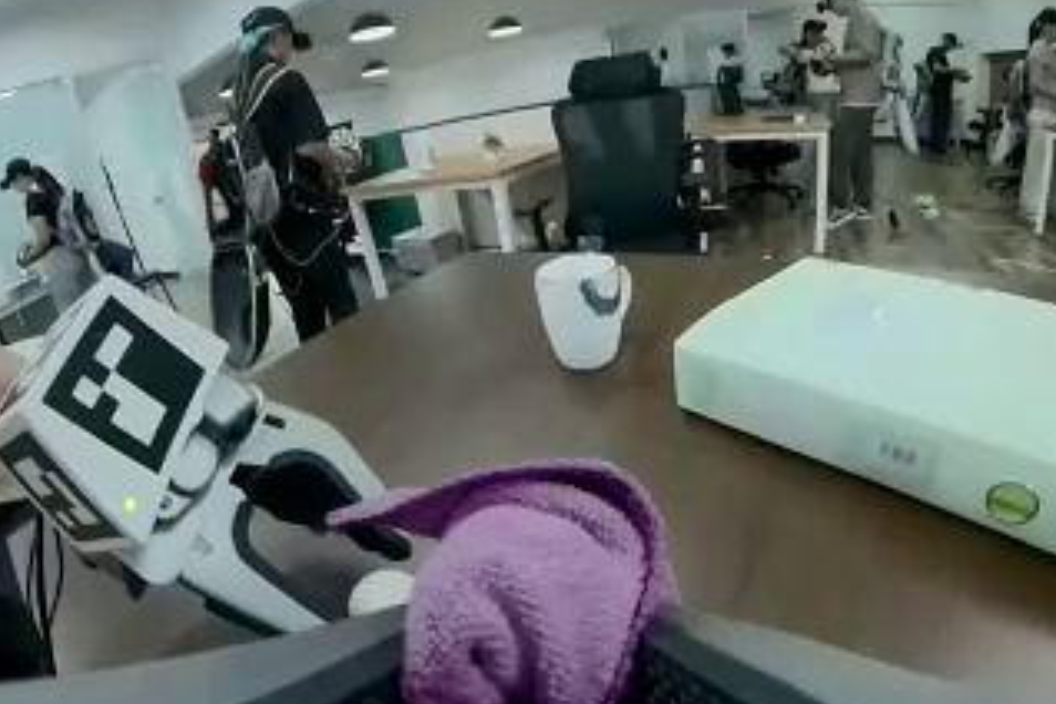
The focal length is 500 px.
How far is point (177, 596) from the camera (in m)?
0.28
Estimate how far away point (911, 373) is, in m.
0.28
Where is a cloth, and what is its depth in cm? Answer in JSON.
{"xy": [529, 622], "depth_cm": 8.0}
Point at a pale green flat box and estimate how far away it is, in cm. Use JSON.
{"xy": [934, 403], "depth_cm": 24.7}
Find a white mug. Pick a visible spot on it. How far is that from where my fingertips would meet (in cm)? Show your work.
Where the fingertips would meet: at (518, 593), depth ~ 10.7 cm
White mug: at (579, 310), depth ~ 43.8 cm
Forward = object depth - fingertip depth = 43.8 - 10.7 = 33.1 cm
Right of the fingertips ~ 3.3 cm
Down from the fingertips ~ -9.4 cm
Straight-line distance = sqrt(forward**2 + right**2 + down**2) = sqrt(33.1**2 + 3.3**2 + (-9.4)**2) = 34.6 cm
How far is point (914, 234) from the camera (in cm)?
277.9
